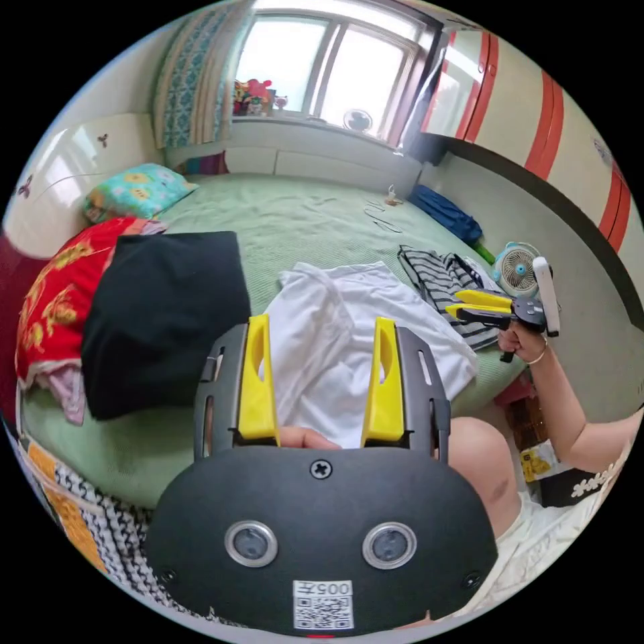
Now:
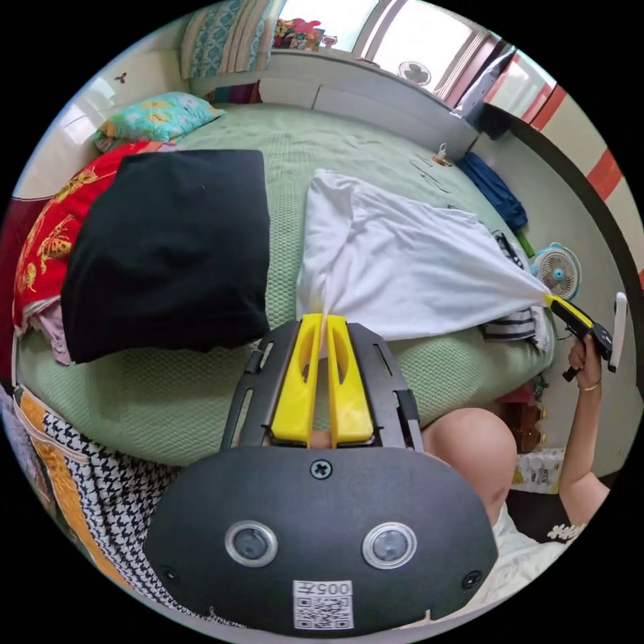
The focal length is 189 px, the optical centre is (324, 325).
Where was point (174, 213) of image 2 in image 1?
[173, 296]
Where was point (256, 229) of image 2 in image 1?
[240, 306]
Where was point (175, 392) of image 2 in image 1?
[187, 443]
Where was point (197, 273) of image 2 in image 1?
[200, 344]
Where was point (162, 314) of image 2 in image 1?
[175, 377]
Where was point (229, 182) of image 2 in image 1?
[213, 265]
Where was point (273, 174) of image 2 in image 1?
[247, 250]
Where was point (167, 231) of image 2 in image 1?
[170, 311]
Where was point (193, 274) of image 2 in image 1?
[197, 344]
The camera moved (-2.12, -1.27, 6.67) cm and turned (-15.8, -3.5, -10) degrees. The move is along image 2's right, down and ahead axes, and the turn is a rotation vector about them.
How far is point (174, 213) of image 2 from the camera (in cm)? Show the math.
Same point in image 1: (173, 296)
Lens distortion: too large to triangulate
Depth by eye ≈ 17.9 cm
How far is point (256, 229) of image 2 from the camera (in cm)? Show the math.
Same point in image 1: (240, 306)
Lens distortion: too large to triangulate
Depth by eye ≈ 21.5 cm
